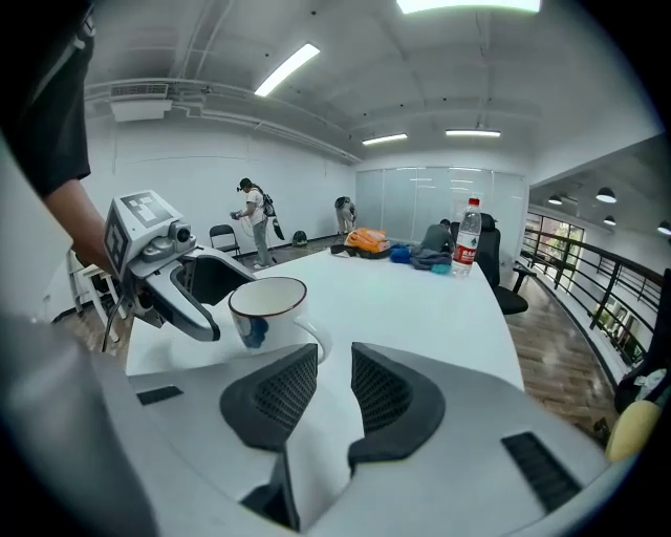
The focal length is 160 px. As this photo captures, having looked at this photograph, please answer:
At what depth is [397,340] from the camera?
217mm

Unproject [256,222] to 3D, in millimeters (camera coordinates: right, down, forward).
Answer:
(-1279, -734, 2454)

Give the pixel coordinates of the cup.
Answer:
(266, 312)

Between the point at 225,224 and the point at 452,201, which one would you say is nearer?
the point at 225,224

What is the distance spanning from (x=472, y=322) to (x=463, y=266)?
0.238 meters

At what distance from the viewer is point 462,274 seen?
0.402m

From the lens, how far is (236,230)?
3.236m

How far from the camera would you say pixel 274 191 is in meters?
3.659

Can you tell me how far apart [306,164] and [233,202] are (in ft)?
7.823

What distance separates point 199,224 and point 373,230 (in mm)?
3586

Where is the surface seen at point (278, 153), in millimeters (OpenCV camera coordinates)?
(-1389, -2888, 3430)

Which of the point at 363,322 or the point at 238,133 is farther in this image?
the point at 238,133

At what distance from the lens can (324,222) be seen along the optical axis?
16.904ft

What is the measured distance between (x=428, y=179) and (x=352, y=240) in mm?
5037

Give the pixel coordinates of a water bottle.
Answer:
(468,240)

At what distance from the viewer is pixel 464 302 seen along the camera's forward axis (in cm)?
28.7

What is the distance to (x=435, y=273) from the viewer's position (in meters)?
0.435

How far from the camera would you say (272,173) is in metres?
3.483

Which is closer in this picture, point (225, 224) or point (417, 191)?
point (225, 224)
